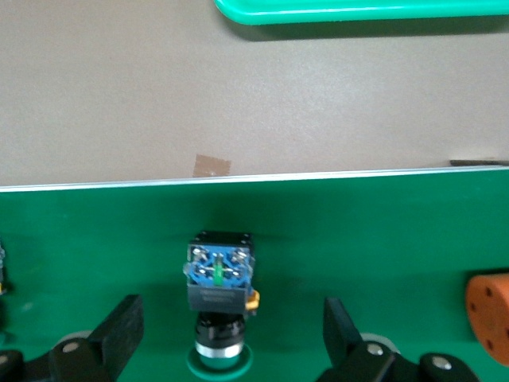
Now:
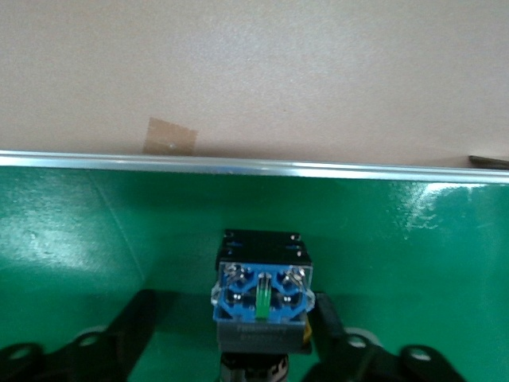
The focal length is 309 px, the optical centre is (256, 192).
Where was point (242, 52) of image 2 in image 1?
[259, 102]
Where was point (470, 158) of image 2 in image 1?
[450, 162]
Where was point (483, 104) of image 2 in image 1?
[454, 119]
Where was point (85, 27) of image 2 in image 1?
[151, 98]
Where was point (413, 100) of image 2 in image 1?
[394, 122]
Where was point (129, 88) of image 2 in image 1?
[181, 135]
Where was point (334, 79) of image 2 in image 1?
[329, 113]
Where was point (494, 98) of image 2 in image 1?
[461, 113]
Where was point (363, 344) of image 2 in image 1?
on the gripper
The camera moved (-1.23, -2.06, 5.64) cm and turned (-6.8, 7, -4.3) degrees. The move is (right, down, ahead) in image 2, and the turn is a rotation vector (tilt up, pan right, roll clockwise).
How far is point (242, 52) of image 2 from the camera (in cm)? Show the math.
Match in image 1: (259, 102)
Lens distortion: small
Without the rotation = (259, 102) rotated by (6.8, -7, 4.3) degrees = (229, 59)
Shift in x = 229 - 242 = -13 px
Pixels from centre = 229 - 256 = -27 px
Depth = (focal length * move right - pixels from centre * move ahead) / shift = (309 * (-1.23) - (-27) * 5.64) / (-13) = (-380.07 - (-152.28)) / (-13) = -227.79 / (-13) = 17.5 cm
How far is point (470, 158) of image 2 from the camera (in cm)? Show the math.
Match in image 1: (450, 162)
Lens distortion: small
Without the rotation = (450, 162) rotated by (6.8, -7, 4.3) degrees = (406, 140)
Shift in x = 406 - 470 = -64 px
Pixels from centre = 406 - 256 = 150 px
Depth = (focal length * move right - pixels from centre * move ahead) / shift = (309 * (-1.23) - 150 * 5.64) / (-64) = (-380.07 - 846) / (-64) = -1226.07 / (-64) = 19.2 cm
